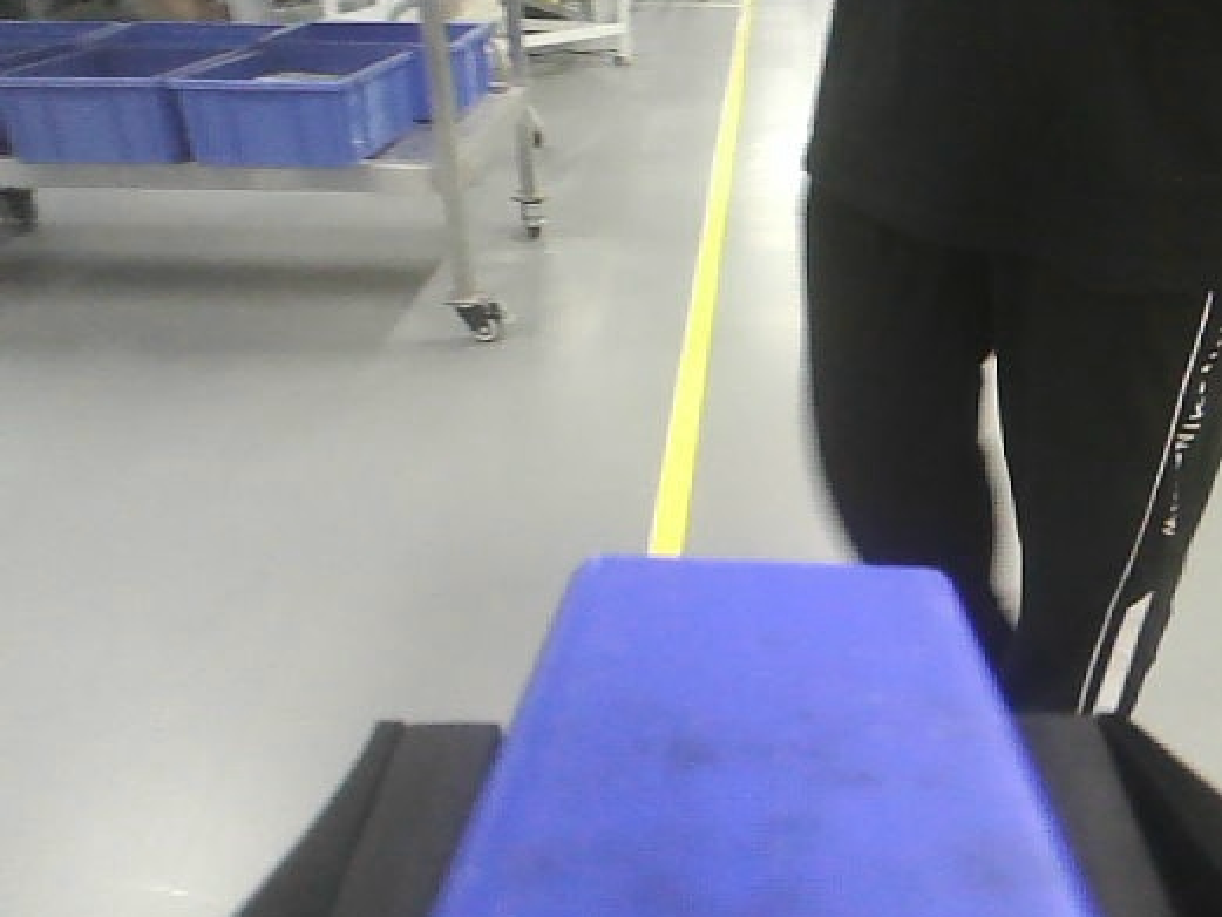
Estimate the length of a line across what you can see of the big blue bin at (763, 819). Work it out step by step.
Real span ≈ 4.2 cm
Opposite edges: (472, 819), (1051, 819)
Span in the image = 1051 - 472 = 579 px
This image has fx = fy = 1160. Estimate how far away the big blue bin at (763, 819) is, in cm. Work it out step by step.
Distance from the camera = focal length * real span / span in the image = 1160 * 4.2 / 579 = 8.4 cm
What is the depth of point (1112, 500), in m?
0.98
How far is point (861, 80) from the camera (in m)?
0.94
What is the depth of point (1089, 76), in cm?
82.0
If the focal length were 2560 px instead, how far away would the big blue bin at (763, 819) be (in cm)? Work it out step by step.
Distance from the camera = focal length * real span / span in the image = 2560 * 4.2 / 579 = 18.6 cm
